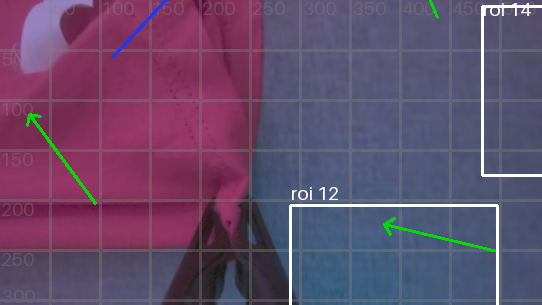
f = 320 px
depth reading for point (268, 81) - 4.6 inches.
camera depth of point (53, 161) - 4.1 inches.
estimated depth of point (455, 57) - 4.5 inches.
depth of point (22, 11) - 4.9 inches.
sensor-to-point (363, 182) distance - 4.3 inches.
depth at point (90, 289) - 4.3 inches.
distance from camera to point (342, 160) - 4.4 inches.
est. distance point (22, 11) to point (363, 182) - 6.1 inches.
